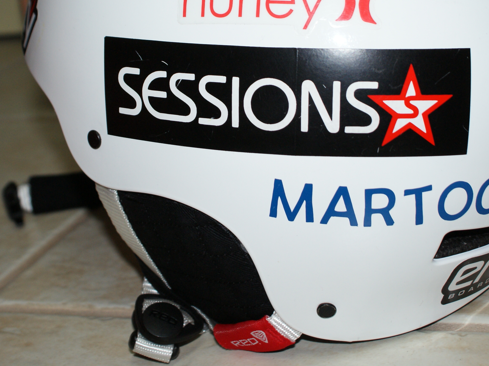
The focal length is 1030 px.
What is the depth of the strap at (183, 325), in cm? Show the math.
Endpoints: (137, 301), (294, 343)
Real span ≈ 7.1 cm
Span in the image = √((294 - 137)² + (343 - 301)²) = 163 px
Depth = focal length · real span / span in the image = 1030 · 7.1 / 163 = 44.9 cm
